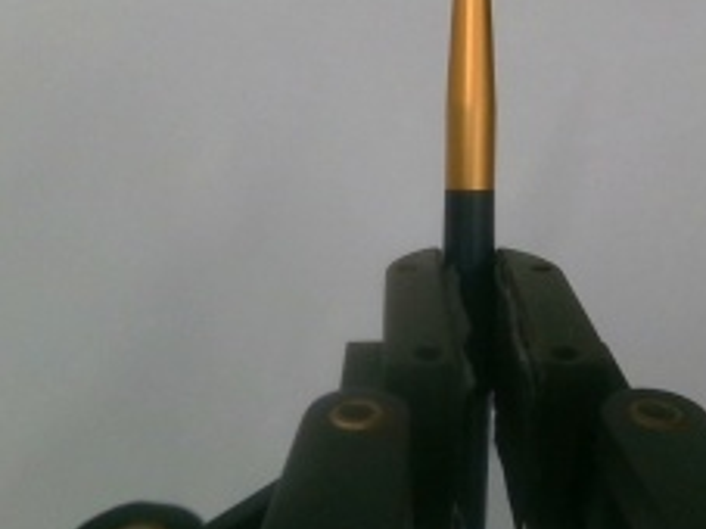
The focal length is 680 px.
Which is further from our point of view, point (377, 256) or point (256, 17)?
point (256, 17)

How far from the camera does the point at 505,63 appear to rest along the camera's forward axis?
20.8 cm

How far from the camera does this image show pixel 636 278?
0.602ft

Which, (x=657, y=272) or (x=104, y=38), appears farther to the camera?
(x=104, y=38)

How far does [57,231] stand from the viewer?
7.44 inches

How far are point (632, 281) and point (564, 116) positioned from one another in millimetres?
55

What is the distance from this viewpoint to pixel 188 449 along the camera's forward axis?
16.9 centimetres

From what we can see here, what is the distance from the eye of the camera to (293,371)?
0.175 meters

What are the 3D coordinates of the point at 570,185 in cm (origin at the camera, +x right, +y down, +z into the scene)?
(6.4, -2.3, 19.4)

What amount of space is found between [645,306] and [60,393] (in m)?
0.155

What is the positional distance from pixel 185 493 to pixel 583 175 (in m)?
0.139

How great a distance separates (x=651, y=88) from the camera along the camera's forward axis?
20.5 cm

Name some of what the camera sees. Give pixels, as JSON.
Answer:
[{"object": "gold ferrule", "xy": [468, 63]}]

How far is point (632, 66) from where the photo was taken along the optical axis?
0.208 meters

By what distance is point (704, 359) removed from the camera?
0.175 metres

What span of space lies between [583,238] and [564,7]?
8.2cm

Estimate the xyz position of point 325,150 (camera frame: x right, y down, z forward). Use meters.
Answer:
(-0.008, -0.033, 0.198)
